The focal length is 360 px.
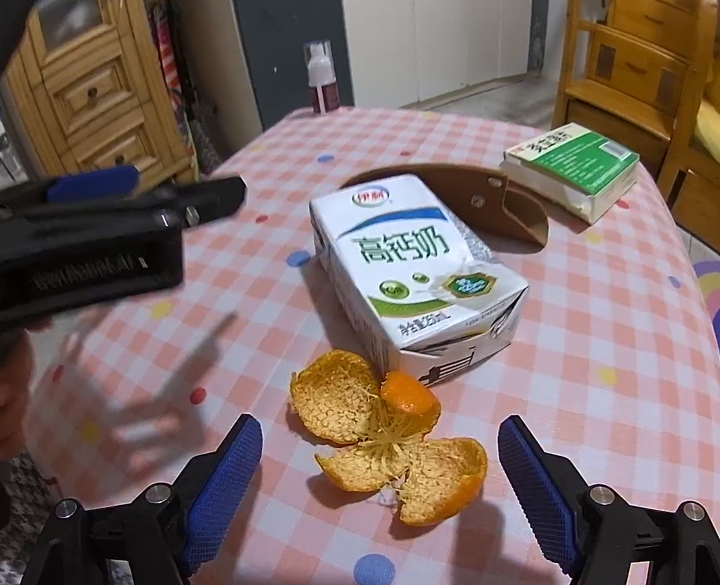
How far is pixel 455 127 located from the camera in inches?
13.37

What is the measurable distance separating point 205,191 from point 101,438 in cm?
14.2

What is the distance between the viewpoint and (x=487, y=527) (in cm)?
10.5

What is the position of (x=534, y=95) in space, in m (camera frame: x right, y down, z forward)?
(0.977, -1.170, 1.673)

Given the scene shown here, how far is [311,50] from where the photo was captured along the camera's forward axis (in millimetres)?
345

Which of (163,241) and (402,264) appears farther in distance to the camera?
(402,264)

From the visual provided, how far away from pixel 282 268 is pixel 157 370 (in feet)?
0.31

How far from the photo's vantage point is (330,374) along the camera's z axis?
0.13 meters

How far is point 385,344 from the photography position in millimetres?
124

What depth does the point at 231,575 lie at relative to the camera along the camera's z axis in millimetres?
100

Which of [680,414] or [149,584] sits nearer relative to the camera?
[149,584]

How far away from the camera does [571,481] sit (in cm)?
6.9

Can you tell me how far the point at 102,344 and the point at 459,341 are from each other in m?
0.22

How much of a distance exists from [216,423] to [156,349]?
6.7 cm

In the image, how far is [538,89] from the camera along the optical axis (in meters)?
1.77

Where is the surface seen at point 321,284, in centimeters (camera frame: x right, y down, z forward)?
(-2.1, -0.4, 19.8)

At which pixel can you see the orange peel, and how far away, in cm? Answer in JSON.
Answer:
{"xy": [389, 435], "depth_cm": 12.4}

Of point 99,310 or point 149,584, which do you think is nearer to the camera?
point 149,584

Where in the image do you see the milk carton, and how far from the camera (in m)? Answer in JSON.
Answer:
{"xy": [414, 273], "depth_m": 0.147}
